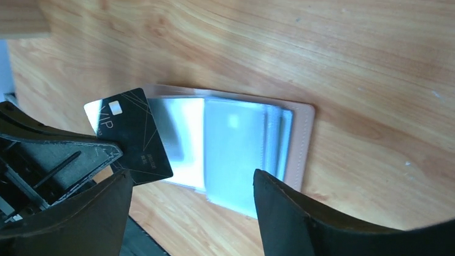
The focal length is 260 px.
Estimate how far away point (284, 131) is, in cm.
18.5
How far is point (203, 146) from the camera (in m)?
0.23
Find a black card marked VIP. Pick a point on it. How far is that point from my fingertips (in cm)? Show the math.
Where the fingertips would meet: pixel (181, 176), depth: about 14.9 cm
Black card marked VIP: pixel (126, 128), depth: about 21.9 cm
Forward = object depth - fingertip depth = 21.9 - 14.9 = 7.0 cm
Right of the fingertips: about -4.8 cm
Down from the fingertips: about -3.2 cm
Straight-line distance = sqrt(forward^2 + right^2 + down^2) = sqrt(7.0^2 + (-4.8)^2 + (-3.2)^2) = 9.1 cm
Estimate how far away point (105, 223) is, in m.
0.11
